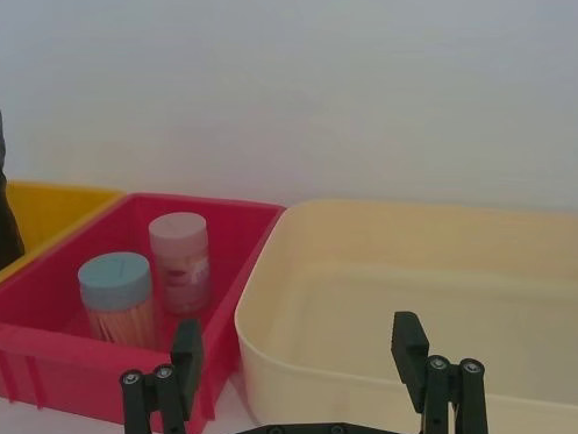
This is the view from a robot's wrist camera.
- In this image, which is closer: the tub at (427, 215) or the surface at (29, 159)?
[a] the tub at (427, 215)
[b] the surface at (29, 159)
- a
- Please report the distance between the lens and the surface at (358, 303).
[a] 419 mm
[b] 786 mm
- a
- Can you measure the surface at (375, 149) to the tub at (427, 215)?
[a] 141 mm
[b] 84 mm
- b
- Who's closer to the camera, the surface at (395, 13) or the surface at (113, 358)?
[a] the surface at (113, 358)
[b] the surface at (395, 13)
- a
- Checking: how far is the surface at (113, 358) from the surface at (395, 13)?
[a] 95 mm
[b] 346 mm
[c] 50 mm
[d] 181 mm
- b
